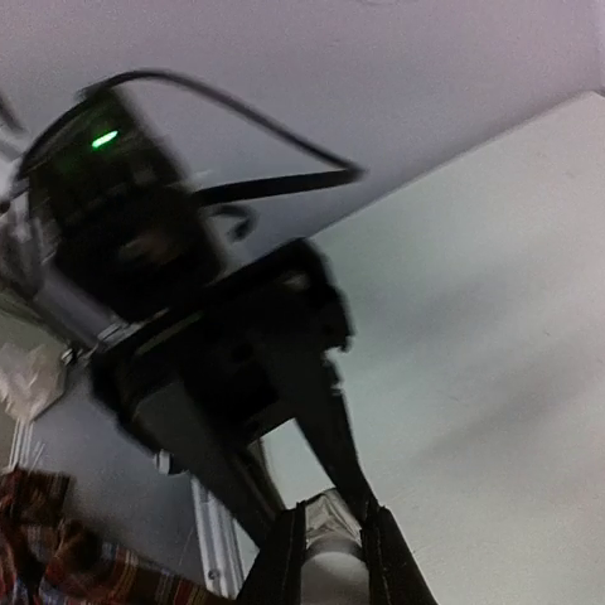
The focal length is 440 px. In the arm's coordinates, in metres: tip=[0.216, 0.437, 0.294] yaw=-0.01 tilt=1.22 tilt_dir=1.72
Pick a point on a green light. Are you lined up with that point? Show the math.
Green light: at (111, 135)
Spot straight below the gripper: (478, 582)
Error right in the image ≈ -0.018 m
Error up in the image ≈ 0.053 m
Image right, in the arm's axes = (cos(yaw), sin(yaw)) = (cos(-0.01), sin(-0.01)) = (1.000, -0.010)
Image up, in the arm's axes = (-sin(yaw), cos(yaw)) = (0.010, 1.000)
Move = error right × image right + error up × image up = -0.018 × (1.000, -0.010) + 0.053 × (0.010, 1.000) = (-0.017, 0.053) m
Target = tip + move = (0.216, 0.437) + (-0.017, 0.053) = (0.199, 0.490) m
Distance to move = √((-0.017)² + 0.053²) = 0.056 m
Lined up (within 0.02 m)? 0.056 ≥ 0.02, so no
